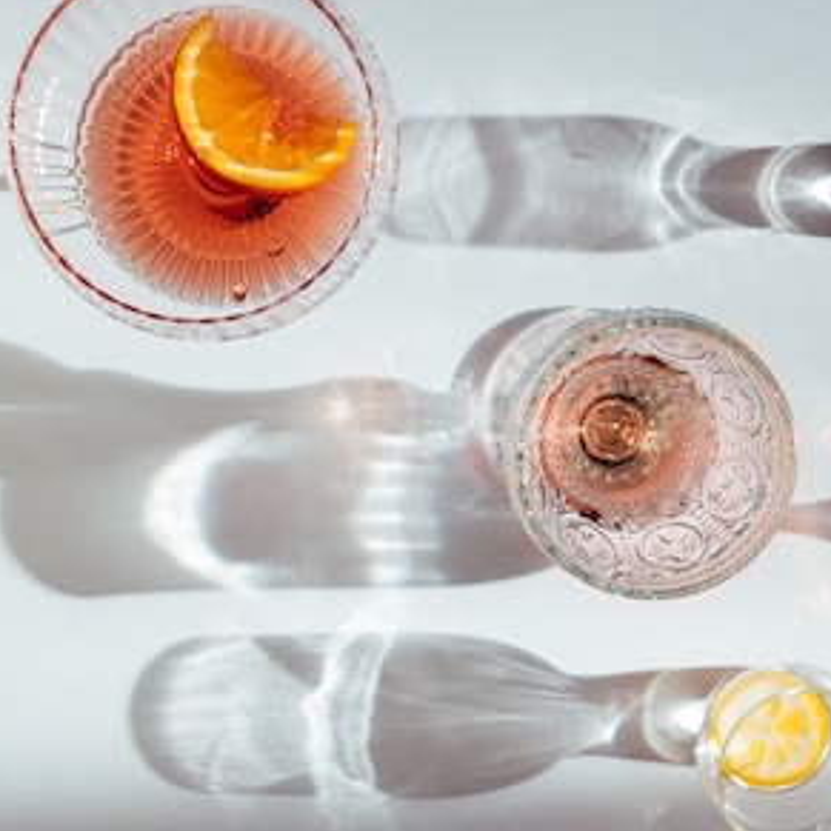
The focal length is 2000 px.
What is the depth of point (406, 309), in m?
0.631
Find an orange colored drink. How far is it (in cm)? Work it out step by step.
Position in the image: (195, 198)
Edge pixels: (155, 24), (264, 301)
Span in the image = √((264 − 155)² + (301 − 24)²) = 298 px
Actual span ≈ 8.7 cm
Distance = focal length × actual span / span in the image = 2000 × 8.7 / 298 = 58.4 cm
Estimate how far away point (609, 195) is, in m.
0.640
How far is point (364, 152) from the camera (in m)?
0.576
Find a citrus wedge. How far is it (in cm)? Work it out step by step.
Position in the image: (252, 121)
Edge pixels: (175, 58), (326, 178)
Span in the image = √((326 − 175)² + (178 − 58)²) = 193 px
Actual span ≈ 5.5 cm
Distance = focal length × actual span / span in the image = 2000 × 5.5 / 193 = 57.0 cm
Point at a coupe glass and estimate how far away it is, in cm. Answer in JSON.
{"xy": [147, 167], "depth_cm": 58.5}
